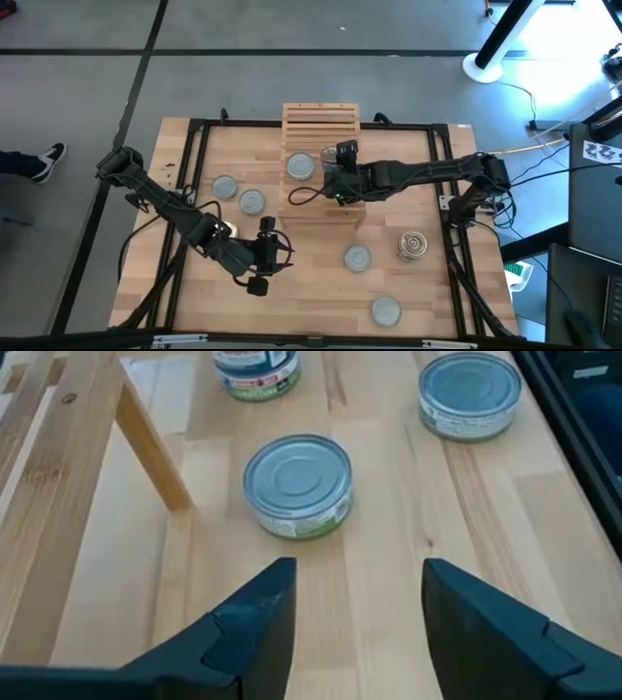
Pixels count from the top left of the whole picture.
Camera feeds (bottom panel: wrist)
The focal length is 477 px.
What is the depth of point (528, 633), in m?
0.070
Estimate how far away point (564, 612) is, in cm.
31.0
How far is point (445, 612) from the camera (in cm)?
8.7
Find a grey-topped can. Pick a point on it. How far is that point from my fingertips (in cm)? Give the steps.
Where the fingertips would meet: pixel (351, 580), depth ≈ 11.0 cm
Grey-topped can: pixel (297, 486), depth ≈ 36.5 cm
Forward = object depth - fingertip depth = 36.5 - 11.0 = 25.5 cm
Right of the fingertips ≈ -1.8 cm
Down from the fingertips ≈ -2.7 cm
Distance = √(forward² + right² + down²) = √(25.5² + (-1.8)² + (-2.7)²) = 25.7 cm
